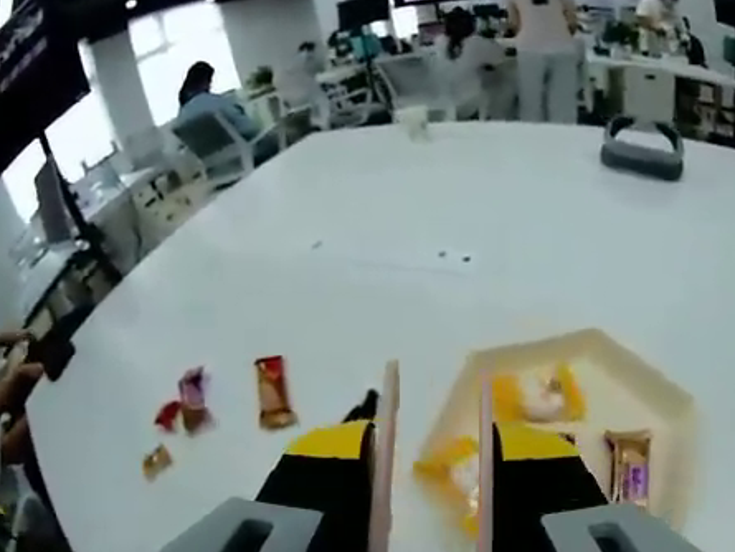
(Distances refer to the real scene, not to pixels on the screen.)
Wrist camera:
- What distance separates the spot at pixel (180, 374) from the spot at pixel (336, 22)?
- About 6.26 m.
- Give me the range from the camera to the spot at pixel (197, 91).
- About 1.65 m.
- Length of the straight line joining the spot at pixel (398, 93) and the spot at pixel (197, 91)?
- About 1.22 m.
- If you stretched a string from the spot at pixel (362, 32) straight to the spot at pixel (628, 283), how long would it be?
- About 3.95 m.
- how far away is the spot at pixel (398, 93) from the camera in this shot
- About 1.93 m.
